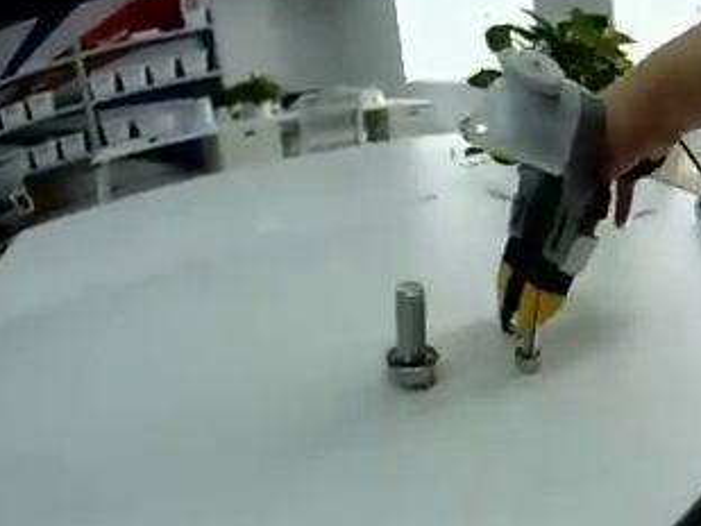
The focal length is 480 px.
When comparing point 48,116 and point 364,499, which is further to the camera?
point 48,116

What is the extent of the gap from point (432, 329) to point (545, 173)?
0.153 metres

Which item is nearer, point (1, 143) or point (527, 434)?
point (527, 434)

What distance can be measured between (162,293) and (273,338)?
18.4 centimetres

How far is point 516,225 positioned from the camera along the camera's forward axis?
365mm

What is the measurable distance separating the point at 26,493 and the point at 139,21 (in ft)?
17.745

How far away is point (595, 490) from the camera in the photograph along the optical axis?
0.698 ft

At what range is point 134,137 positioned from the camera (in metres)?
4.547

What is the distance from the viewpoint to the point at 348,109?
121.05 inches

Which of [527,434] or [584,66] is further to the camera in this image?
[584,66]

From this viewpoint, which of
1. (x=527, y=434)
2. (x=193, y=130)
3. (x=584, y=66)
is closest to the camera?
(x=527, y=434)

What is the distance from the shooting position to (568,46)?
0.889 m

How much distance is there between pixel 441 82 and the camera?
12.530 ft

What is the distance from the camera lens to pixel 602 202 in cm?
29.9

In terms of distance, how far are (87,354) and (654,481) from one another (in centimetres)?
45.3

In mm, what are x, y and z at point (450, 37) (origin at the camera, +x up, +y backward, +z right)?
(1856, -3568, 852)

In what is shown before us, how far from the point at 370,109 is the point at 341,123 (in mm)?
222

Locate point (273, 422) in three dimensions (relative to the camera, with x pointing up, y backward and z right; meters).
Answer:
(-0.100, -0.287, -0.048)

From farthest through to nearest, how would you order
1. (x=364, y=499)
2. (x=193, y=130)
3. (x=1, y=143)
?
(x=1, y=143), (x=193, y=130), (x=364, y=499)

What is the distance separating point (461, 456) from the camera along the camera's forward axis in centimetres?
24.9

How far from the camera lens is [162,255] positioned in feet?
2.039

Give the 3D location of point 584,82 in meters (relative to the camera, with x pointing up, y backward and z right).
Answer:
(0.400, -0.891, 0.502)

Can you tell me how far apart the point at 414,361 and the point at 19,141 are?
5331 mm
